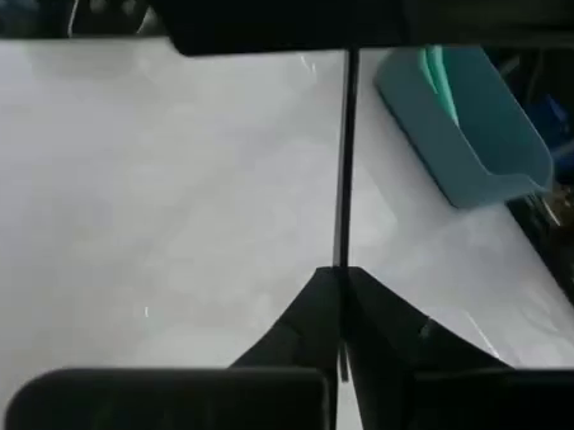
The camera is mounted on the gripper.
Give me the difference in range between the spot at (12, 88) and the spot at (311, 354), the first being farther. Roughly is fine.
12 cm
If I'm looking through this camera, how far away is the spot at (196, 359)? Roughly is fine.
18 cm
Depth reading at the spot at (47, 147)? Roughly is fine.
18 cm
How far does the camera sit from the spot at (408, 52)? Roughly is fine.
38 cm
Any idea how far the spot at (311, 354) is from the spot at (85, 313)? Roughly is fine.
13 cm
